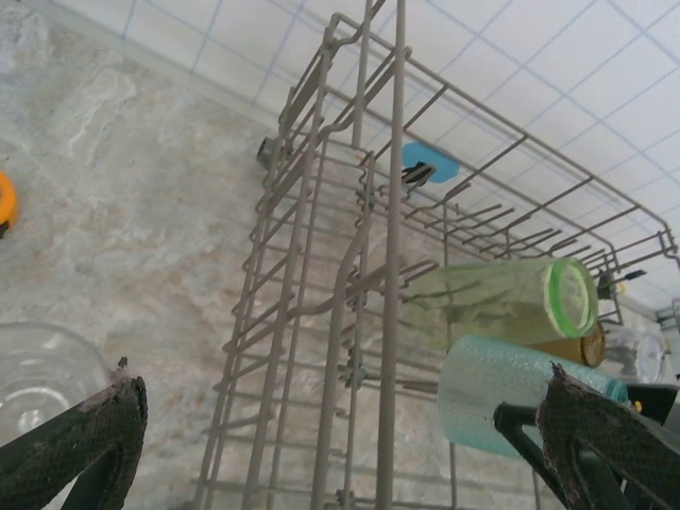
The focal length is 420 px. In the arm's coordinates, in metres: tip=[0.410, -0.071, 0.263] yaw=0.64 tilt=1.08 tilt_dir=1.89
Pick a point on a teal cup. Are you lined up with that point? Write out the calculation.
Teal cup: at (483, 393)
Spot straight below the gripper: (155, 459)
Offset right in the image ≈ 0.174 m
Offset up in the image ≈ 0.038 m
Image right, in the arm's axes = (cos(yaw), sin(yaw)) = (cos(0.64), sin(0.64)) = (0.802, 0.597)
Image up, in the arm's axes = (-sin(yaw), cos(yaw)) = (-0.597, 0.802)
Move = offset right × image right + offset up × image up = 0.174 × (0.802, 0.597) + 0.038 × (-0.597, 0.802) = (0.117, 0.134) m
Goal = tip + move = (0.410, -0.071) + (0.117, 0.134) = (0.527, 0.063) m
Distance to move = √(0.117² + 0.134²) = 0.178 m
Lined up (within 0.02 m)? 0.178 ≥ 0.02, so no
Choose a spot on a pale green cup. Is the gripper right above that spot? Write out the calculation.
Pale green cup: at (510, 303)
Spot straight below the gripper: (155, 459)
Offset right in the image ≈ 0.220 m
Offset up in the image ≈ 0.111 m
Image right, in the arm's axes = (cos(yaw), sin(yaw)) = (cos(0.64), sin(0.64)) = (0.802, 0.597)
Image up, in the arm's axes = (-sin(yaw), cos(yaw)) = (-0.597, 0.802)
Move = offset right × image right + offset up × image up = 0.220 × (0.802, 0.597) + 0.111 × (-0.597, 0.802) = (0.110, 0.220) m
Goal = tip + move = (0.410, -0.071) + (0.110, 0.220) = (0.520, 0.149) m
Distance to move = √(0.110² + 0.220²) = 0.246 m
Lined up (within 0.02 m)? 0.246 ≥ 0.02, so no
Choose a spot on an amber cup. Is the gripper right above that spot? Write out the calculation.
Amber cup: at (587, 345)
Spot straight below the gripper: (155, 459)
Offset right in the image ≈ 0.347 m
Offset up in the image ≈ 0.101 m
Image right, in the arm's axes = (cos(yaw), sin(yaw)) = (cos(0.64), sin(0.64)) = (0.802, 0.597)
Image up, in the arm's axes = (-sin(yaw), cos(yaw)) = (-0.597, 0.802)
Move = offset right × image right + offset up × image up = 0.347 × (0.802, 0.597) + 0.101 × (-0.597, 0.802) = (0.218, 0.288) m
Goal = tip + move = (0.410, -0.071) + (0.218, 0.288) = (0.628, 0.217) m
Distance to move = √(0.218² + 0.288²) = 0.361 m
Lined up (within 0.02 m)? 0.361 ≥ 0.02, so no
